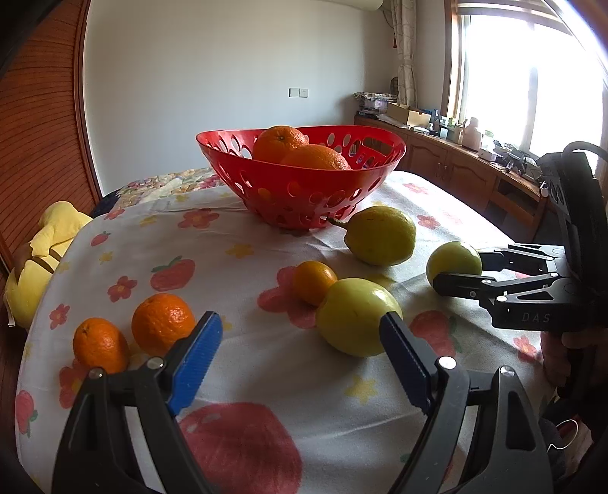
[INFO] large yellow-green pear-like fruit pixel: <380, 236>
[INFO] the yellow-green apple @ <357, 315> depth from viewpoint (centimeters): 12.1
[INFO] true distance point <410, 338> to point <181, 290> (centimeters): 17.8
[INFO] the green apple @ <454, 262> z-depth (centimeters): 16.1
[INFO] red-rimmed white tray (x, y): No red-rimmed white tray in view.
